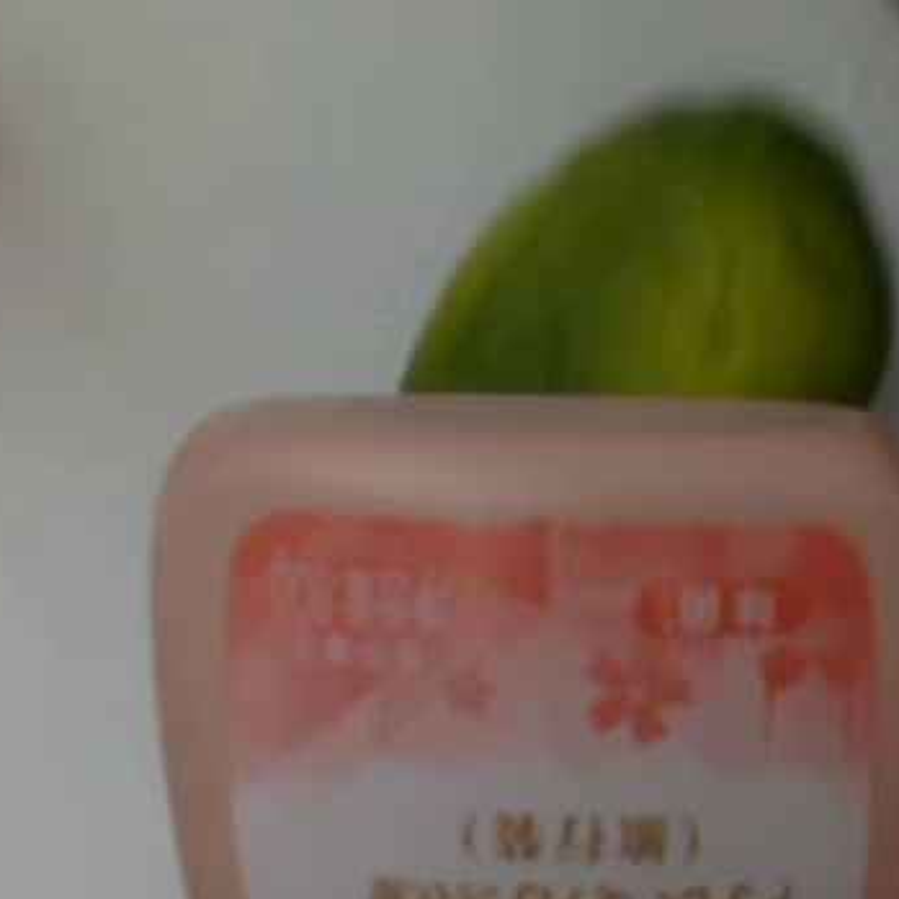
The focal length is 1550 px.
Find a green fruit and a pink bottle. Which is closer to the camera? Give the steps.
Green fruit: pixel (665, 258), depth ≈ 22.1 cm
Pink bottle: pixel (549, 825), depth ≈ 9.1 cm
Comparison: 9.1 < 22.1
Closer to the camera: pink bottle
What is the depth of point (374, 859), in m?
0.093
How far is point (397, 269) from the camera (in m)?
0.283
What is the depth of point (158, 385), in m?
0.280
